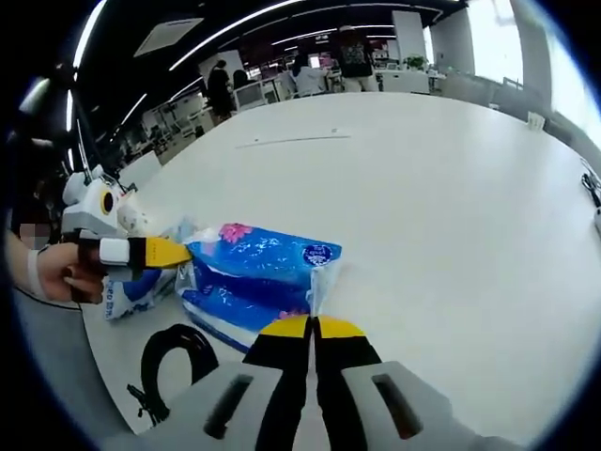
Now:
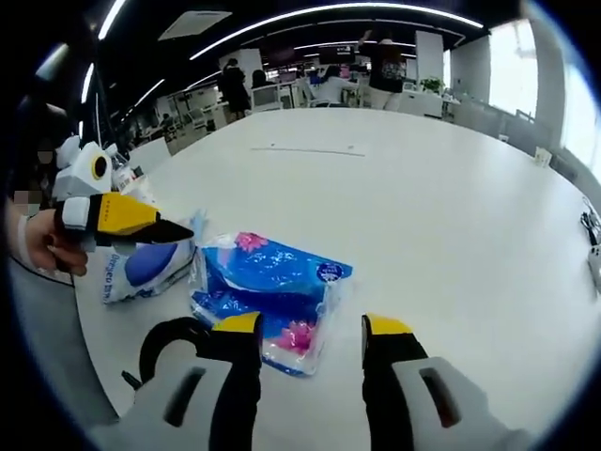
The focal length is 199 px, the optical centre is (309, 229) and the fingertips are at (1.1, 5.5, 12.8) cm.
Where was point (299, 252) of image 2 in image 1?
[284, 236]
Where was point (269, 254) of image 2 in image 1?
[253, 242]
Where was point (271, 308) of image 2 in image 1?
[258, 299]
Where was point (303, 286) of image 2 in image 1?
[289, 271]
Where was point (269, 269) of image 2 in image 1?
[254, 257]
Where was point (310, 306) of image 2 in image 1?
[299, 293]
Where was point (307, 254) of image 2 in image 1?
[292, 237]
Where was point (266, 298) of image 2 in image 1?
[252, 285]
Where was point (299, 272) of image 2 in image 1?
[284, 258]
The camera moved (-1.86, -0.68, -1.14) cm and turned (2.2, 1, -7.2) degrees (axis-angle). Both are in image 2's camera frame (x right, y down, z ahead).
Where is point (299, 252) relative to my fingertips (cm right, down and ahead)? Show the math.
In image 1: (284, 236)
Lens distortion: small
With the camera's turn undone = (284, 236) rotated by (-2.2, -1, 7.2) degrees = (279, 240)
Parallax in x = 279 - 299 = -20 px
Pixels from centre = 279 - 309 = -30 px
Depth = (focal length × move right - pixels from centre × move ahead) / parallax = (199 × (-1.86) - (-30) × (-1.14)) / (-20) = (-370.14 - 34.2) / (-20) = -404.34 / (-20) = 20.2 cm
Right of the camera = (x - centre x) × depth / focal length = (299 - 309) × 20.2 / 199 = -1.0 cm
Down from the camera = (y - centre y) × depth / focal length = (252 - 229) × 20.2 / 199 = 2.3 cm
Offset = (right, down, depth) - fingertips = (-1.0, 2.3, 20.2) - (1.1, 5.5, 12.8) = (-2.1, -3.2, 7.4) cm
If I closed now, would that point be between the fingertips? no
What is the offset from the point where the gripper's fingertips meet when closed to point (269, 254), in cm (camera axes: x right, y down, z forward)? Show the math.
In image 1: (253, 242)
Lens distortion: small
With the camera's turn undone = (253, 242) rotated by (-2.2, -1, 7.2) degrees = (247, 242)
Parallax in x = 247 - 269 = -22 px
Pixels from centre = 247 - 309 = -62 px
Depth = (focal length × move right - pixels from centre × move ahead) / parallax = (199 × (-1.86) - (-62) × (-1.14)) / (-22) = (-370.14 - 70.68) / (-22) = -440.82 / (-22) = 20.0 cm
Right of the camera = (x - centre x) × depth / focal length = (269 - 309) × 20.0 / 199 = -4.0 cm
Down from the camera = (y - centre y) × depth / focal length = (254 - 229) × 20.0 / 199 = 2.5 cm
Offset = (right, down, depth) - fingertips = (-4.0, 2.5, 20.0) - (1.1, 5.5, 12.8) = (-5.1, -3.0, 7.2) cm
If I closed now, would that point be between the fingertips? no
